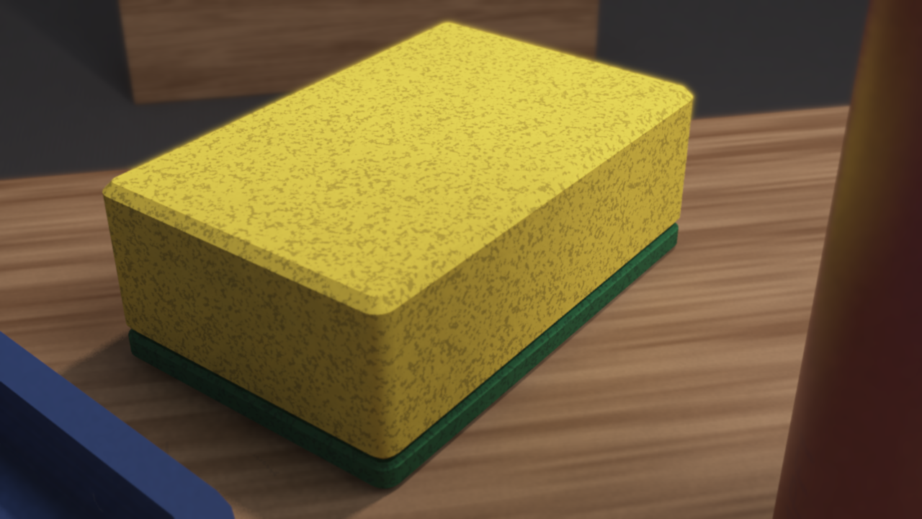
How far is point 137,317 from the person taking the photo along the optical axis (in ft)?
0.765

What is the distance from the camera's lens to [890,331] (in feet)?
0.443

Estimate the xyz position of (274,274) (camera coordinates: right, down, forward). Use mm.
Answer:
(-31, 3, 199)

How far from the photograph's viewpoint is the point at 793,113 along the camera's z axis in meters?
0.340

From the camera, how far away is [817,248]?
0.278 metres

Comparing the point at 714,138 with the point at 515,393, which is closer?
the point at 515,393

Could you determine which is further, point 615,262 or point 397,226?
point 615,262

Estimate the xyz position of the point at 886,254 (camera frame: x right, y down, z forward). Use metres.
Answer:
(0.047, -0.001, 0.133)

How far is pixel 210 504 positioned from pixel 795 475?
84 millimetres

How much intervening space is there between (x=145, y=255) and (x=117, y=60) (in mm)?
2047

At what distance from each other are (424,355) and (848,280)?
8.0cm

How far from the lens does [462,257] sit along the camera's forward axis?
20.2 cm

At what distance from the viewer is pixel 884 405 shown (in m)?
0.139

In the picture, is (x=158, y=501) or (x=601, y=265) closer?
(x=158, y=501)

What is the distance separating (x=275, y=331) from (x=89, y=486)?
39 millimetres

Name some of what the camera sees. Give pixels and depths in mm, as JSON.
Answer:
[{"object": "sponge", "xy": [398, 239], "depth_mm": 204}]

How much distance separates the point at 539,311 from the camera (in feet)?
0.758

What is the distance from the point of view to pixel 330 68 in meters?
2.026
